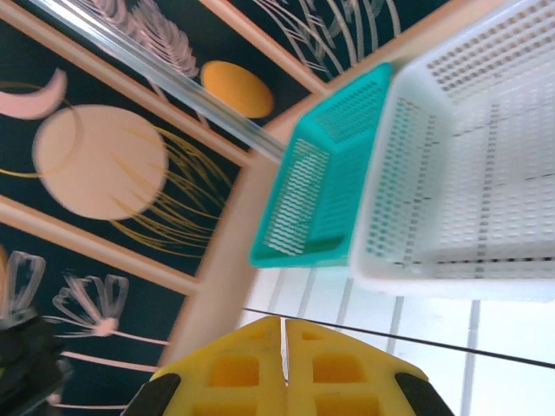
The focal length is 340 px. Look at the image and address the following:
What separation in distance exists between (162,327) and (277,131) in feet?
1.79

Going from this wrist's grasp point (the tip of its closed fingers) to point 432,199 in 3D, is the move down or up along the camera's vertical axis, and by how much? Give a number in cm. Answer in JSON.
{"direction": "up", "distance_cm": 5.0}

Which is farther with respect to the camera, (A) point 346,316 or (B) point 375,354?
(A) point 346,316

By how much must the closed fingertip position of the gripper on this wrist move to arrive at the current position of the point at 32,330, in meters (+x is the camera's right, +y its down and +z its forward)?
(-0.146, 0.036, 0.107)

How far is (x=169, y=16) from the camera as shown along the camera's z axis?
665 millimetres

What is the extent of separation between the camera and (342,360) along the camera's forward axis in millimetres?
70

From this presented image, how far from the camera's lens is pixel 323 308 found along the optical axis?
564 millimetres

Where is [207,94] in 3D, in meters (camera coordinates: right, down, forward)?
(-0.171, -0.287, 0.841)

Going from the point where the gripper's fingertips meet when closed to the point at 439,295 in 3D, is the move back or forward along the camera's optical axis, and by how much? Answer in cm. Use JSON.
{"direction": "forward", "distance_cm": 20.6}

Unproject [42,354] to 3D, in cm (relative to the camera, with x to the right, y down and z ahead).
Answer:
(-13.2, 8.0, 19.1)

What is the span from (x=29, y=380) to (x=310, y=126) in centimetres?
65.0

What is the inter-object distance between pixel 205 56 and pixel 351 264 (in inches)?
22.47

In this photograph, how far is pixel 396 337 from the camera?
429 mm

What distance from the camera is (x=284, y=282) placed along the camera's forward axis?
0.69m

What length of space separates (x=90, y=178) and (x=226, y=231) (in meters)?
0.32

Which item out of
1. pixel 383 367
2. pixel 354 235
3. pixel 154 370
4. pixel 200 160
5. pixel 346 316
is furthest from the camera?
pixel 200 160

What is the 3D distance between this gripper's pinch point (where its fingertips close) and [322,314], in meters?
0.49

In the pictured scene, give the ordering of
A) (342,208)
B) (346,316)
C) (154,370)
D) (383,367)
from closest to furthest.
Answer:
(383,367) < (346,316) < (342,208) < (154,370)

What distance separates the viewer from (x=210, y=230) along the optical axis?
0.83 m

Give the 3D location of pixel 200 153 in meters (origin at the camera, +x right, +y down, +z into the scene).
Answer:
(-0.189, -0.143, 0.847)

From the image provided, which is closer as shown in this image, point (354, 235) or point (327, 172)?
point (354, 235)

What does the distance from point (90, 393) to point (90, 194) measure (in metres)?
0.39

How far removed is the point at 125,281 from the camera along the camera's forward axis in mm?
715

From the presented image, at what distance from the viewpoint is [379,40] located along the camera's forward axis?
0.57m

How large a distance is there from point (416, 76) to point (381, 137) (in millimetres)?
115

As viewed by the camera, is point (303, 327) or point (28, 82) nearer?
point (303, 327)

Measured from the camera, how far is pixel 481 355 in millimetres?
341
